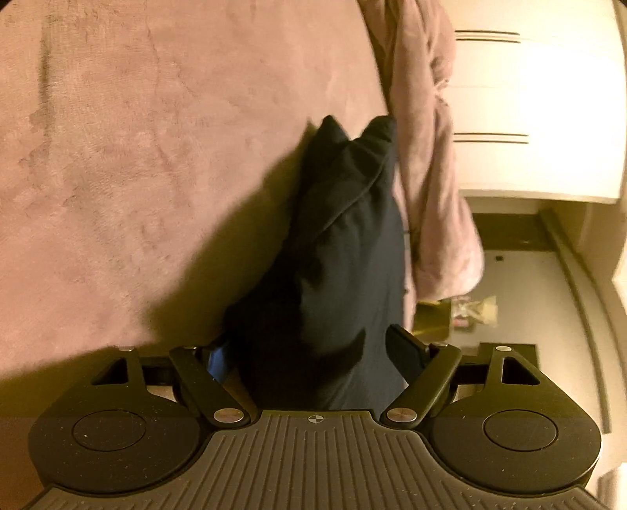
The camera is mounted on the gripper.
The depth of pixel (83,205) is 8 cm.
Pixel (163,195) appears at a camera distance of 12 cm.
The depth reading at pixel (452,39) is 59 cm.
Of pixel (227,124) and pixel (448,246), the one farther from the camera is pixel (448,246).
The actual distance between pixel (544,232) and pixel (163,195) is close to 428 cm.
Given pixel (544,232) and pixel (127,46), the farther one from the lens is pixel (544,232).
